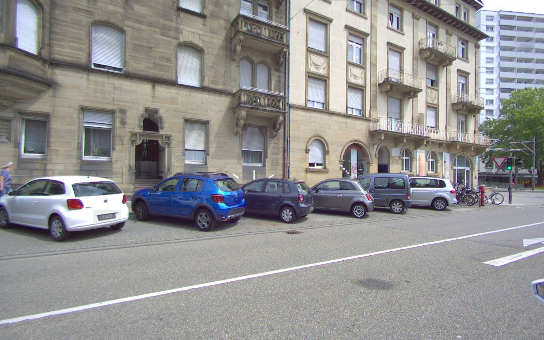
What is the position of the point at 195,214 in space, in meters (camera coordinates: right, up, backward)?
(-2.33, -1.21, -8.30)

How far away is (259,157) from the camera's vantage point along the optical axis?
55.0ft

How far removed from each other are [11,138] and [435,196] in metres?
18.7

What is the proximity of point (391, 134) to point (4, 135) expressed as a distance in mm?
22089

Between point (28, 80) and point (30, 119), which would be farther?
point (30, 119)

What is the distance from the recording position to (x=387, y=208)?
13.6m

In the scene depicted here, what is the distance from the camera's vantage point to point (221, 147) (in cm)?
1469

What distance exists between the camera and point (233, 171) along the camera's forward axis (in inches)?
591

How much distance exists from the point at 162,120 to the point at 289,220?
25.7 ft

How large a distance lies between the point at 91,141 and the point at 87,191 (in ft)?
22.5

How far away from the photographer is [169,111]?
13354mm

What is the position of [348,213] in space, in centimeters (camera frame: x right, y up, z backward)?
(314, -167, -1174)

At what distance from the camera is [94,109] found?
12.0m

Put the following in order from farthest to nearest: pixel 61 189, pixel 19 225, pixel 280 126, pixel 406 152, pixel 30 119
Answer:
1. pixel 406 152
2. pixel 280 126
3. pixel 30 119
4. pixel 19 225
5. pixel 61 189

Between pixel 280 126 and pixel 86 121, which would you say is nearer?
pixel 86 121

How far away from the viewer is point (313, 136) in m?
17.8

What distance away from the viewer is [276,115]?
1549 centimetres

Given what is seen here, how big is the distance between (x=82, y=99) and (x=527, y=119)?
7453 centimetres

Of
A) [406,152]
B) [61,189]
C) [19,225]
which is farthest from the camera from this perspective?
[406,152]

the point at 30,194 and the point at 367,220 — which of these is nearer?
the point at 30,194

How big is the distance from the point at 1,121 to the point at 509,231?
17.8 m

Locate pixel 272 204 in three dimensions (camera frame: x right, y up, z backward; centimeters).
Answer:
(-7, -112, -993)

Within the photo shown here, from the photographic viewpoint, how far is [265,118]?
52.7 feet
